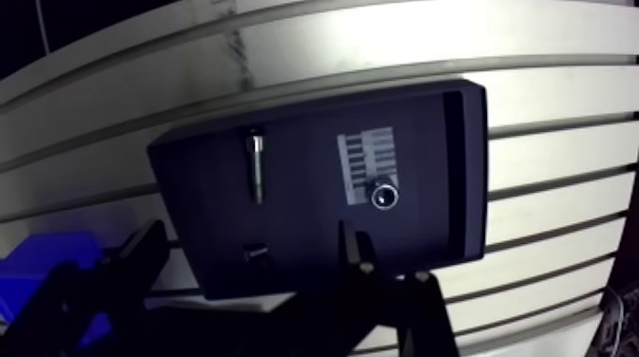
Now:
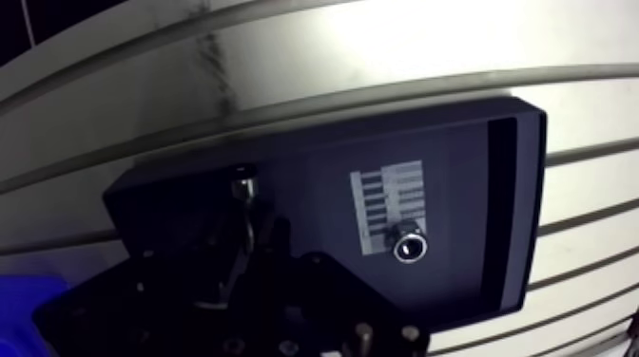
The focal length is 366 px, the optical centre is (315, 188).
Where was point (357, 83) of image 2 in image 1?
[343, 68]
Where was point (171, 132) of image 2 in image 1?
[201, 104]
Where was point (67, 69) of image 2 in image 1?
[117, 53]
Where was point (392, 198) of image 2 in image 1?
[370, 157]
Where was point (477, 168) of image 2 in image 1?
[437, 135]
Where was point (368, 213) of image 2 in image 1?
[351, 169]
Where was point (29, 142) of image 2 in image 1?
[79, 111]
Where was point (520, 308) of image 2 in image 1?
[482, 257]
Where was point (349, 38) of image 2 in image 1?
[337, 35]
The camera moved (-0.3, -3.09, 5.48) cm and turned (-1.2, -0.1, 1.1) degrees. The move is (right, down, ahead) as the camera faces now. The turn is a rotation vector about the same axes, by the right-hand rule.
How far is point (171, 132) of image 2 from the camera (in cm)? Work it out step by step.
Match in image 1: (201, 104)
Lens distortion: too large to triangulate
Estimated depth ≈ 17.4 cm
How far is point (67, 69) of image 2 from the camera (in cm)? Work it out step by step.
Match in image 1: (117, 53)
Lens distortion: too large to triangulate
Estimated depth ≈ 15.8 cm
